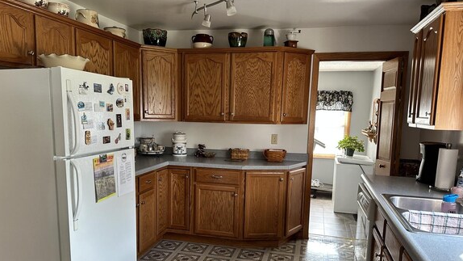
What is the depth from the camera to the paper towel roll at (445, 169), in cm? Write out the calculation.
Edges: (449, 148), (443, 190)
Real size across the line of sight ~ 29.0 cm
Size in the image = sqrt((449 - 443)**2 + (190 - 148)**2) = 42 px
Focal length ~ 370 px
Distance from the camera = focal length * real size / size in the image = 370 * 29.0 / 42 = 255.5 cm
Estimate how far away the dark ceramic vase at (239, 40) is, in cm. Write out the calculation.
Edges: (228, 38), (247, 38)
Real size across the line of sight ~ 20.3 cm
Size in the image = 247 - 228 = 19 px
Distance from the camera = focal length * real size / size in the image = 370 * 20.3 / 19 = 395.3 cm
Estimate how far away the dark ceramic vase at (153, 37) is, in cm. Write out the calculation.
Edges: (142, 36), (167, 36)
Real size across the line of sight ~ 26.3 cm
Size in the image = 167 - 142 = 25 px
Distance from the camera = focal length * real size / size in the image = 370 * 26.3 / 25 = 389.2 cm
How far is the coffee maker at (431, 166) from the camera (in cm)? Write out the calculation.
Edges: (436, 142), (420, 182)
Real size across the line of sight ~ 33.2 cm
Size in the image = sqrt((436 - 420)**2 + (182 - 142)**2) = 43 px
Distance from the camera = focal length * real size / size in the image = 370 * 33.2 / 43 = 285.7 cm
